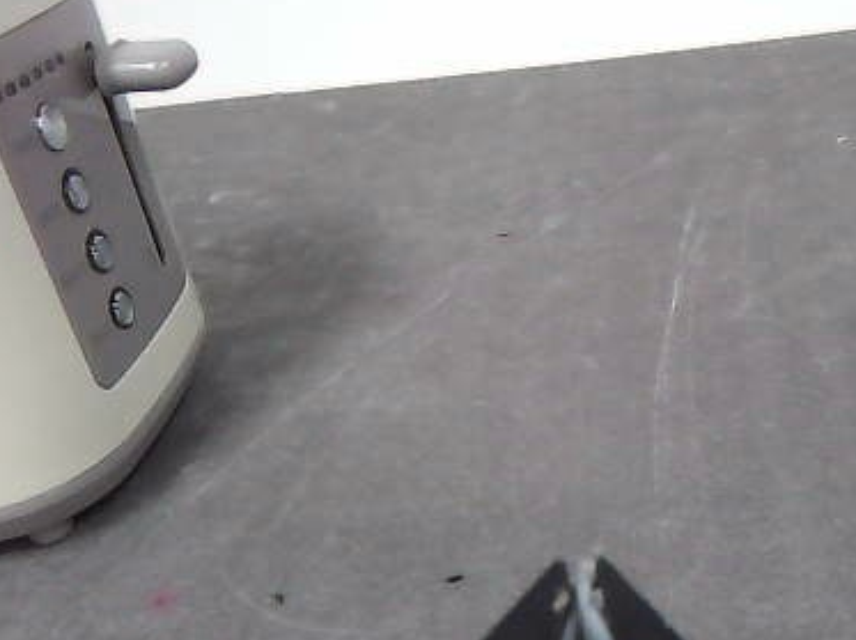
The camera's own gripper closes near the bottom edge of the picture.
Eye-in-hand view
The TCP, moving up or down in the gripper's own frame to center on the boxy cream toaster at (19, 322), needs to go 20 mm down.
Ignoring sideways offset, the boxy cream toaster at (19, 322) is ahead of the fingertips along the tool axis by 187 mm.
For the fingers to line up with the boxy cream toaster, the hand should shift 165 mm left.
